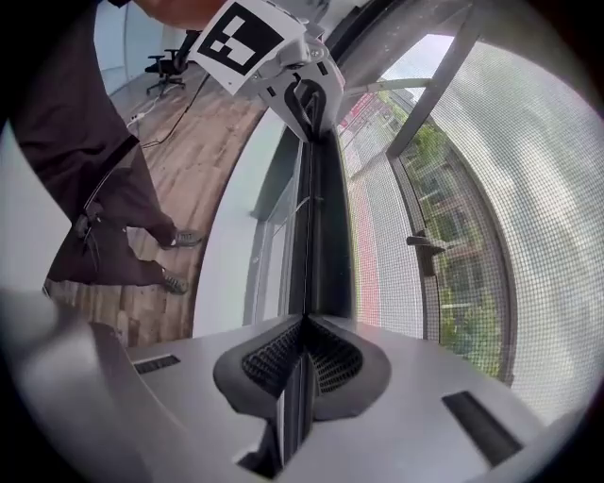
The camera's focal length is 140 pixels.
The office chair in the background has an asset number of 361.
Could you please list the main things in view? Grippers, window, mesh screen, person, office chair, wooden floor
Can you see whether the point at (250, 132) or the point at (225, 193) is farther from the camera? point at (250, 132)
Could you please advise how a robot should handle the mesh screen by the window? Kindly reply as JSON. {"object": "mesh screen", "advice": ["avoid pressing on the mesh", "hold it only by its rigid frame", "move slowly and keep sharp edges away"]}
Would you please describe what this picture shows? A fisheye view shows a gripper at a dark window frame, with a mesh screen and greenery on one side and a person in dark clothes standing on a wooden floor on the other.
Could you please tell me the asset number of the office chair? The office chair's asset number is 361.
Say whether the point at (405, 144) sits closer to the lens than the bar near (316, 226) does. Nope.
